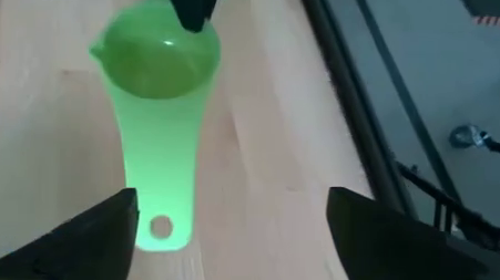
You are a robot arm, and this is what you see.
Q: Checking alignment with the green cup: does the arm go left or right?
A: Left
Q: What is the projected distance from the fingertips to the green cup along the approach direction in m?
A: Roughly 0.112 metres
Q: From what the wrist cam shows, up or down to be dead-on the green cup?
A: Up
